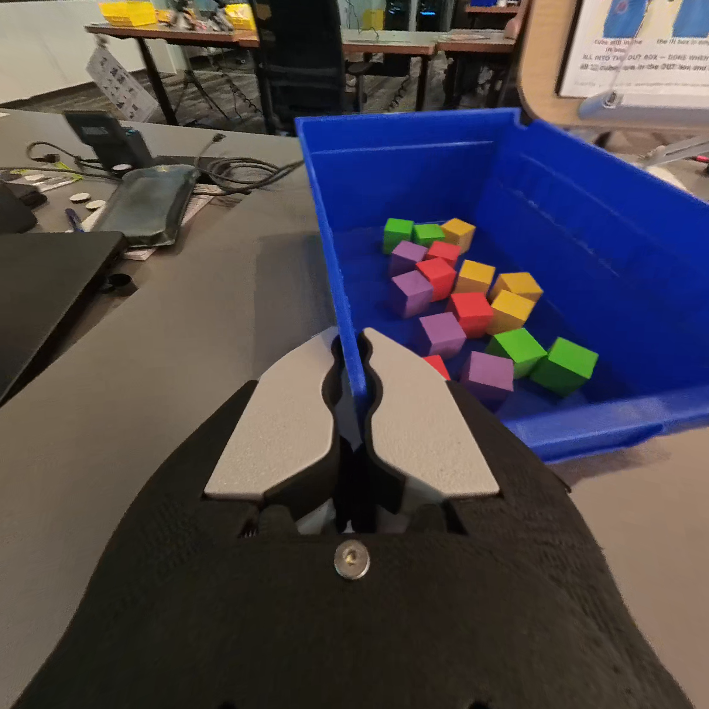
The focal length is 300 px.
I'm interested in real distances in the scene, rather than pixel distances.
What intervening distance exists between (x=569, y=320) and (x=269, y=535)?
27.2 centimetres

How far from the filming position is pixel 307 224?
34.7cm

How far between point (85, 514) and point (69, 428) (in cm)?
6.1

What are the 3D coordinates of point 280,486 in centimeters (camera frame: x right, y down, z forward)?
(-1.6, 2.9, 6.4)

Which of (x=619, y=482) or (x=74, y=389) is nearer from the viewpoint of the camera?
(x=619, y=482)

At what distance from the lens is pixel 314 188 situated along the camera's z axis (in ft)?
0.581

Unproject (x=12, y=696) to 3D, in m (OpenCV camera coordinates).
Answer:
(-0.136, 0.135, 0.118)

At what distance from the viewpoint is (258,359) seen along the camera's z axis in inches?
8.81

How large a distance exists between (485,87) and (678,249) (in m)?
4.751

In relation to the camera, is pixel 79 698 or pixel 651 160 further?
pixel 651 160

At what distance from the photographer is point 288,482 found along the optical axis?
6.5cm

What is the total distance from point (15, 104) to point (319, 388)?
5794 mm

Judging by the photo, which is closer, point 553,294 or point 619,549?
point 619,549

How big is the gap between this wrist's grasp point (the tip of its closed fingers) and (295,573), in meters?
0.106

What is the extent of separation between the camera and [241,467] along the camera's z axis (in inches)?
2.70

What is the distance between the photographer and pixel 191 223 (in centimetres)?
41.2

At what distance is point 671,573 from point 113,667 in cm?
22.1

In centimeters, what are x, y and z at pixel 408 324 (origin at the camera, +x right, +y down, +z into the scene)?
(4.4, -2.4, 24.2)

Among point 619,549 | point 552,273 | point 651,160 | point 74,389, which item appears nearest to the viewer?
point 619,549

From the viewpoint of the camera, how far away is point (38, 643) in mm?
127

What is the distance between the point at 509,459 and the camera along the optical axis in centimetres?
7.0

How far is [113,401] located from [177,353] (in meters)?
0.050

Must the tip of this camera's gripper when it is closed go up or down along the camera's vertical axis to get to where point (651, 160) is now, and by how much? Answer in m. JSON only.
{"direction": "up", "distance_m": 0.255}

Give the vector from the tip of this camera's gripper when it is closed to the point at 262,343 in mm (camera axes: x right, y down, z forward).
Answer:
(-71, 1, 90)

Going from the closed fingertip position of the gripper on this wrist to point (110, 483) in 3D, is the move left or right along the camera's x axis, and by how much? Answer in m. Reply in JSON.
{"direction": "left", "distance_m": 0.137}

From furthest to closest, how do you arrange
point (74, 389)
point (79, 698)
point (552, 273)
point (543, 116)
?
point (543, 116), point (552, 273), point (74, 389), point (79, 698)

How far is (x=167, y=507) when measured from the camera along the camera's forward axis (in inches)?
2.40
